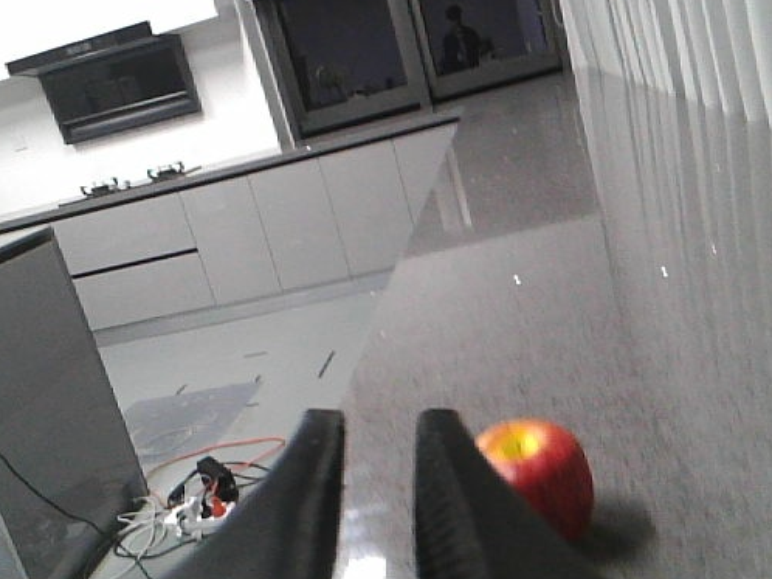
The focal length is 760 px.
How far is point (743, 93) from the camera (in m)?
1.49
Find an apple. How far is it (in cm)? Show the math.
Pixel: (546, 478)
Endpoints: (504, 422), (592, 511)
Size in pixels = sqrt((592 - 504)**2 + (511 - 422)**2) = 125 px
Actual size ~ 7.1 cm
Depth = focal length * actual size / size in pixels = 760 * 7.1 / 125 = 43.2 cm
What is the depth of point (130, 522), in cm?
244.6
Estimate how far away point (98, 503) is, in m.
2.34
